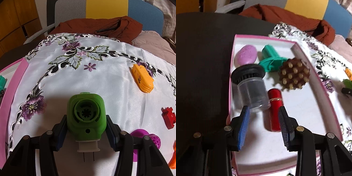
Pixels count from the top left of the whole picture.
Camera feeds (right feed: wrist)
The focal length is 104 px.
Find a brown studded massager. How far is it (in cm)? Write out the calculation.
Pixel: (293, 73)
Edge pixels: (292, 58), (295, 88)
Span in the image = √((295 − 292)² + (88 − 58)²) = 30 px
Physical span ≈ 5.9 cm
Depth = focal length × physical span ÷ span in the image = 104 × 5.9 ÷ 30 = 20.5 cm
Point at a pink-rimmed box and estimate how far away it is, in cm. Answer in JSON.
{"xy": [323, 89], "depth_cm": 20.3}
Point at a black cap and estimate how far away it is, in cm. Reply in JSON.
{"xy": [248, 72], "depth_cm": 15.8}
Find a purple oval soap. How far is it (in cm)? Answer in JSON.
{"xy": [246, 55], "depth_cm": 21.4}
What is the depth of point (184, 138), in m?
0.112
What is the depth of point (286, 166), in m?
0.114
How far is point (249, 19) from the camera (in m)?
0.419
